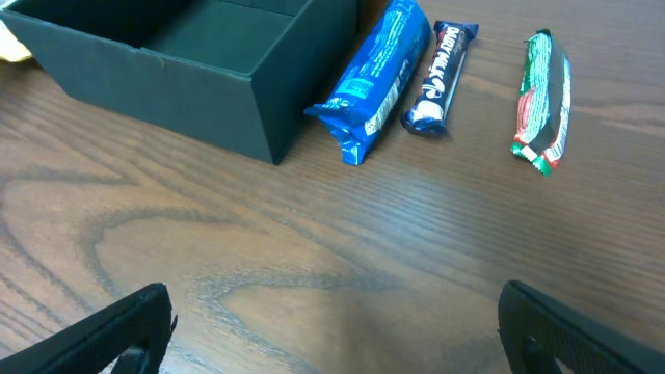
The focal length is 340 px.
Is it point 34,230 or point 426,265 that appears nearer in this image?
point 426,265

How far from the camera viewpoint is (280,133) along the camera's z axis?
234mm

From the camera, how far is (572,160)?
0.791 feet

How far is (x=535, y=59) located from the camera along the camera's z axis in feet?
0.90

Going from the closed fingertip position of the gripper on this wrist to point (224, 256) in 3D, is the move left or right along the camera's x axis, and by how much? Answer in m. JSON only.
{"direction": "left", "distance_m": 0.065}

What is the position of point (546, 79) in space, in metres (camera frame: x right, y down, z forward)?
(0.165, -0.081, 0.255)

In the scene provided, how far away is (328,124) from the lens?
0.23 metres

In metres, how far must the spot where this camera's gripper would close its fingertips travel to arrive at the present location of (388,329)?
0.10

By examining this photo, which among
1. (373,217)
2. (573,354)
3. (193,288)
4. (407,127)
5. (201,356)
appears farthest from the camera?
(407,127)

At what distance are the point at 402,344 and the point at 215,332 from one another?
0.334 ft

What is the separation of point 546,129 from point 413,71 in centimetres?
12.0

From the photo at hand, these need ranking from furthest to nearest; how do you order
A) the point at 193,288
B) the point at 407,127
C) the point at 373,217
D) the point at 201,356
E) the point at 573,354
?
the point at 407,127 → the point at 373,217 → the point at 193,288 → the point at 201,356 → the point at 573,354

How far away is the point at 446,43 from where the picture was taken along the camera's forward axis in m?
0.28

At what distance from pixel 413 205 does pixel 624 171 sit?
154 millimetres

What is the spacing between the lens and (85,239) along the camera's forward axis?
0.712 ft

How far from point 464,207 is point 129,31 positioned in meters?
0.33

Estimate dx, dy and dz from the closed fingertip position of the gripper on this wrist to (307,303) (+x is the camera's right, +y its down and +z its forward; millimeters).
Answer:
(-13, 32, 97)

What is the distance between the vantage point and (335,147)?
0.25 m

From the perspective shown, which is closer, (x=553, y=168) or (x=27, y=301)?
(x=27, y=301)

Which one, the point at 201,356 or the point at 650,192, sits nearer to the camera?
the point at 201,356

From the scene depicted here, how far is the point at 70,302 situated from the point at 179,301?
6.5 centimetres

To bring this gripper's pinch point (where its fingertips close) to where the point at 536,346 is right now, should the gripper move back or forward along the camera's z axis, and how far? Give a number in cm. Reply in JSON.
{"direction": "back", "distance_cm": 1.9}

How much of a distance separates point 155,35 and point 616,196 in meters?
0.41

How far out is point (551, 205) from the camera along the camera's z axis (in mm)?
222

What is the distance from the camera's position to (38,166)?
0.824ft

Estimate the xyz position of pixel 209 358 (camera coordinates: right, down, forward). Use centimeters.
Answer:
(-6.4, 9.2, 17.7)

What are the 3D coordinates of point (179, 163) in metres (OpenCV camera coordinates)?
(-0.111, -0.016, 0.249)
